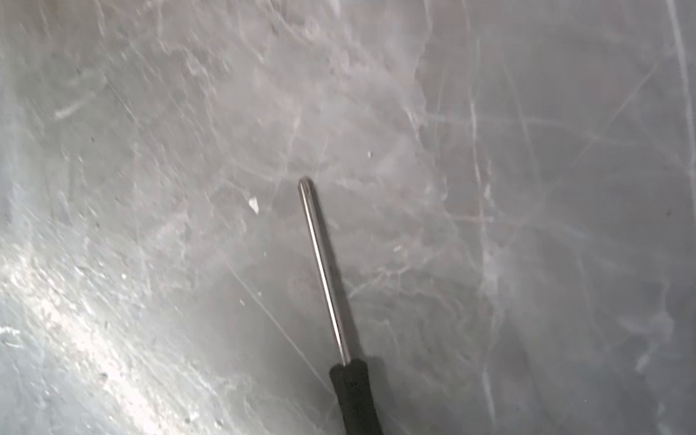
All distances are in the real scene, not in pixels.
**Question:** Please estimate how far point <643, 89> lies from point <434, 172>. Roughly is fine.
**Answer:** Estimated: 98 mm.

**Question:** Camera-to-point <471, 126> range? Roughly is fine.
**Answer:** I'd say 188 mm.

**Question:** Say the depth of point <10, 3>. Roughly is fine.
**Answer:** 175 mm or so.

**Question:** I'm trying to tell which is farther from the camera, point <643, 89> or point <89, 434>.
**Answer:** It's point <643, 89>.

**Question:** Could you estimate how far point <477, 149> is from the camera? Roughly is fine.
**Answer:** 187 mm, roughly.

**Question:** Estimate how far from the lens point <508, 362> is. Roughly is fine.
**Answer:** I'd say 176 mm.

